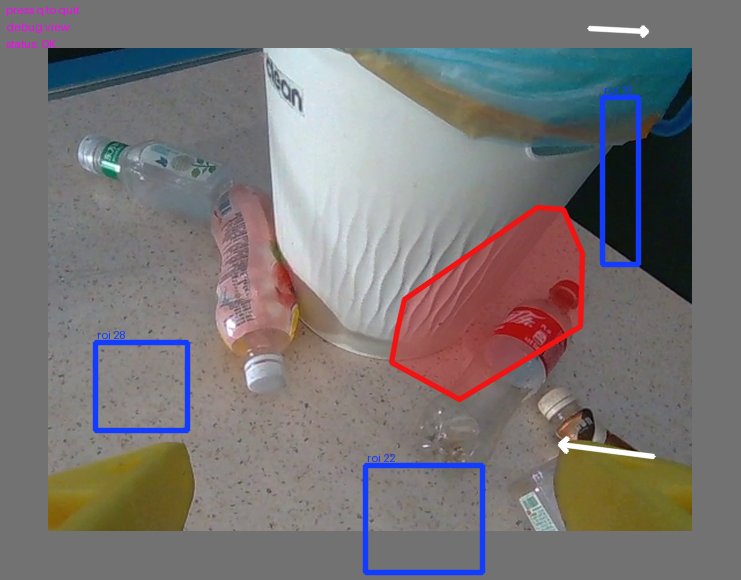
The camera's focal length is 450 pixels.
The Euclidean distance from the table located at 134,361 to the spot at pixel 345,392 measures one hundred eighty-two millimetres.
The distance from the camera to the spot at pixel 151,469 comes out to seventy-seven millimetres.
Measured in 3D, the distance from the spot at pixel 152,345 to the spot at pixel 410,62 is three hundred twenty-six millimetres.
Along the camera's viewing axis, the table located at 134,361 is three hundred seventy-nine millimetres out.
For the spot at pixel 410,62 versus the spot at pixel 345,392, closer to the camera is the spot at pixel 410,62.
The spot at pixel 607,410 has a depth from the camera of four hundred thirty-seven millimetres.
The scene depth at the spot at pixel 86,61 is six hundred sixty-one millimetres.
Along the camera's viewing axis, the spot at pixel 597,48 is one hundred eighty-six millimetres out.
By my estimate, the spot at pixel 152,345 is three hundred ninety-two millimetres from the camera.
